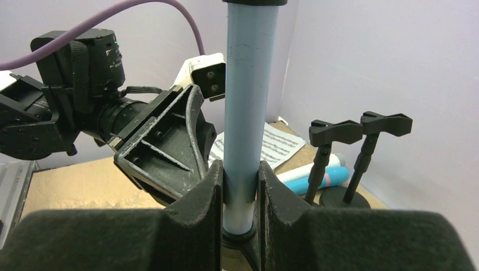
Question: Would denying that the blue pole @ [252, 19] is to the right of the black clamp knob @ [343, 132] be a mistake?
Answer: no

Question: Which way, left or right, should the view swing so the shot moves off the black clamp knob @ [343, 132] and onto the blue pole @ [252, 19]?
Answer: left

